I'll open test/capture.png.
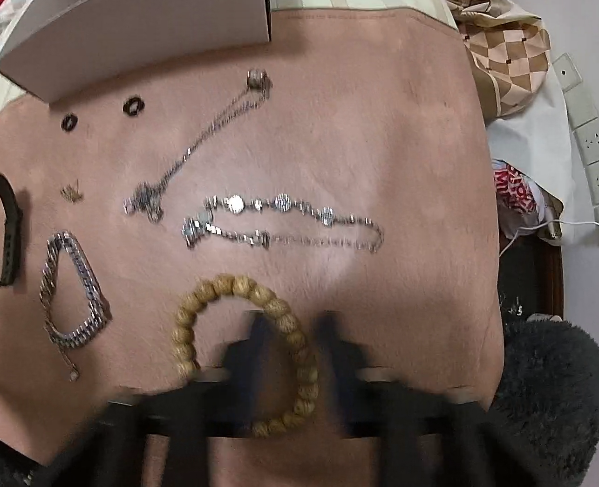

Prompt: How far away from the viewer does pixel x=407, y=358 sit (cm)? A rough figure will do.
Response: 13

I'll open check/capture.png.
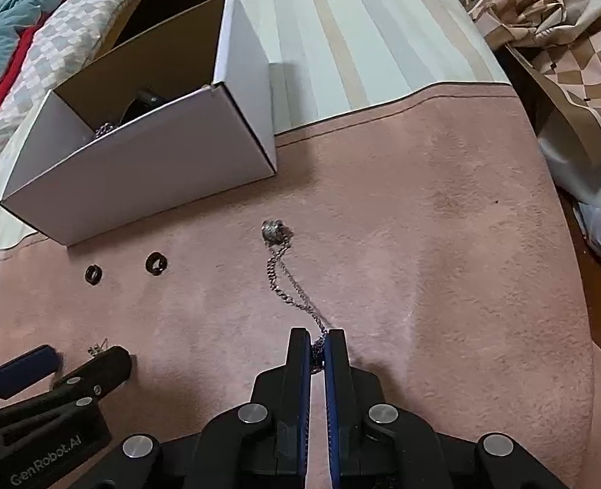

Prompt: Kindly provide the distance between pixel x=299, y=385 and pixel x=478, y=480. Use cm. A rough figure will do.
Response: 5

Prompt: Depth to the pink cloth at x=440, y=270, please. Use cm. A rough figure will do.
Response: 16

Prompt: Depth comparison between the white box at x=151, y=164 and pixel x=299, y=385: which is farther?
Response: white box at x=151, y=164

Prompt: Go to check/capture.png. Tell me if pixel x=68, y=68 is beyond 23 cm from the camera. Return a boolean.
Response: True

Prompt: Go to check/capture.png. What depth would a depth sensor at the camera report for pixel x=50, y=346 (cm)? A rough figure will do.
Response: 21

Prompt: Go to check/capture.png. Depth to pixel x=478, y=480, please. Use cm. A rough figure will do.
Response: 5

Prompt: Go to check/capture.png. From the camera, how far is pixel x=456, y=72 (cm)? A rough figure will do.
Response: 20

